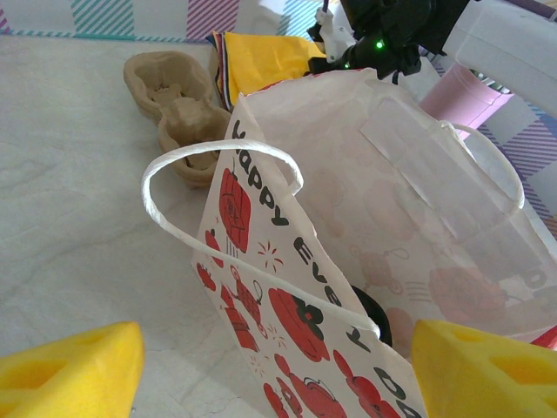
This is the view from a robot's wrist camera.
distance from camera to the point at (171, 357), in cm?
34.9 centimetres.
Tell me: the point at (224, 402) or the point at (276, 337), which is nearer the camera?
The point at (276, 337).
In terms of distance to the camera, which is greater: the point at (260, 299) or the point at (338, 34)?
The point at (338, 34).
How far is the point at (98, 44) from me, looking through this camera, in cm?
53.3 centimetres.
What depth would a depth sensor at the camera report for the point at (229, 132), in cm?
20.8 centimetres.
